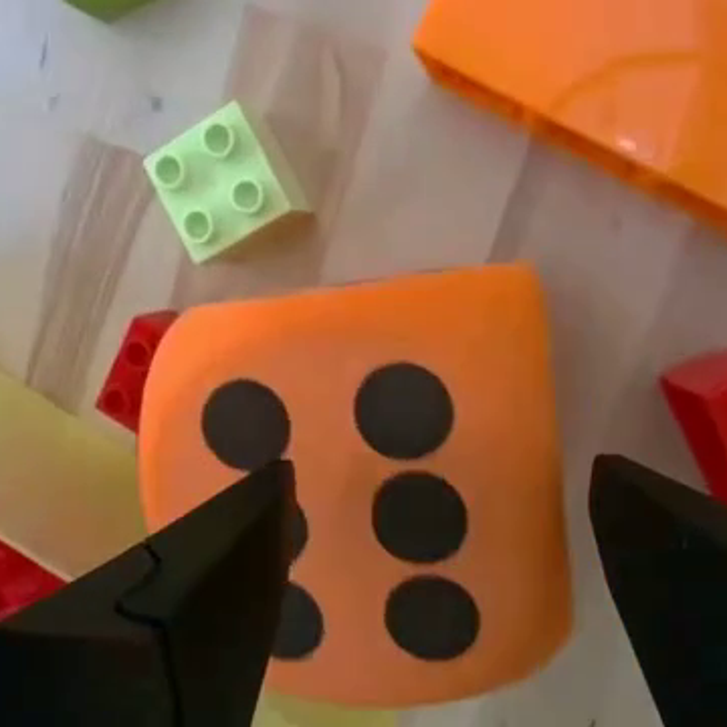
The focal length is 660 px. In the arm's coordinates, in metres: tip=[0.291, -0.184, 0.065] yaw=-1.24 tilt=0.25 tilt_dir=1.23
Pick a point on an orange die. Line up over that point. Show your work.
Orange die: pixel (362, 491)
Where the gripper would land: (444, 483)
Offset right in the image ~ -0.014 m
Offset up in the image ~ -0.003 m
Image right, in the arm's axes = (cos(yaw), sin(yaw)) = (cos(-1.24), sin(-1.24)) = (0.325, -0.946)
Image up, in the arm's axes = (-sin(yaw), cos(yaw)) = (0.946, 0.325)
Move = offset right * image right + offset up * image up = -0.014 * (0.325, -0.946) + (-0.003) * (0.946, 0.325) = (-0.007, 0.012) m
New position = tip + move = (0.291, -0.184) + (-0.007, 0.012) = (0.284, -0.172) m
Distance to move = sqrt((-0.007)**2 + 0.012**2) = 0.014 m
Lined up to begin with (within 0.02 m)? 0.014 < 0.02, so yes
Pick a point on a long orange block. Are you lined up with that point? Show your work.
Long orange block: pixel (665, 106)
Where the gripper would land: (444, 483)
Offset right in the image ~ 0.040 m
Offset up in the image ~ 0.068 m
Image right, in the arm's axes = (cos(yaw), sin(yaw)) = (cos(-1.24), sin(-1.24)) = (0.325, -0.946)
Image up, in the arm's axes = (-sin(yaw), cos(yaw)) = (0.946, 0.325)
Move = offset right * image right + offset up * image up = 0.040 * (0.325, -0.946) + 0.068 * (0.946, 0.325) = (0.077, -0.016) m
New position = tip + move = (0.291, -0.184) + (0.077, -0.016) = (0.368, -0.200) m
Distance to move = sqrt(0.077**2 + (-0.016)**2) = 0.079 m
Lined up (within 0.02 m)? 0.079 >= 0.02, so no
